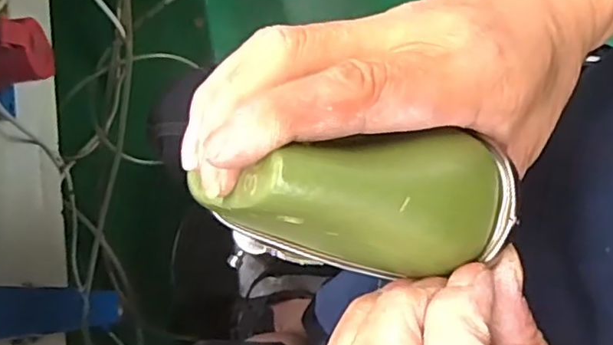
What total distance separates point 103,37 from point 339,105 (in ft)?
3.07

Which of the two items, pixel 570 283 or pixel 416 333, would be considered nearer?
pixel 416 333

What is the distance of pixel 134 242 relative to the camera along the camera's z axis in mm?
991

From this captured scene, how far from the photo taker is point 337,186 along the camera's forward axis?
17.2 centimetres

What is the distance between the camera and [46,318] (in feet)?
2.36

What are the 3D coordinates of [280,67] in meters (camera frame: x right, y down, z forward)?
(-0.008, -0.032, 0.183)

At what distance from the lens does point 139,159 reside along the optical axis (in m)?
1.00

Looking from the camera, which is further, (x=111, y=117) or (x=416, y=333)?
(x=111, y=117)

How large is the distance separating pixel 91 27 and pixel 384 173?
0.94m

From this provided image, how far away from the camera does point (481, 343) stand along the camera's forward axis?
0.546ft

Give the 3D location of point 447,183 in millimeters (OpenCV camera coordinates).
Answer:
(44, 3, 185)

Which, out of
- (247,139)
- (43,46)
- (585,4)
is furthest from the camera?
(43,46)

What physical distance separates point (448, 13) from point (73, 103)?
0.88 m

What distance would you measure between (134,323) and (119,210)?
0.18 metres

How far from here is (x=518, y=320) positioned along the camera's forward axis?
192mm

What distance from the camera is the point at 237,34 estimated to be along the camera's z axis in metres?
1.12

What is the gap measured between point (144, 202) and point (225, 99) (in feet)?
2.80

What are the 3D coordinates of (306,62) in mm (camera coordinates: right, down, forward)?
(0, -34, 186)

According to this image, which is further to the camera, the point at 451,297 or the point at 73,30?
the point at 73,30

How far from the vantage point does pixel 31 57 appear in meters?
0.66

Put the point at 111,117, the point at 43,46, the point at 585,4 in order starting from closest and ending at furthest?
the point at 585,4
the point at 43,46
the point at 111,117

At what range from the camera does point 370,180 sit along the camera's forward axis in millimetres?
176

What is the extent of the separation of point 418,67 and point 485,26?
0.095 ft
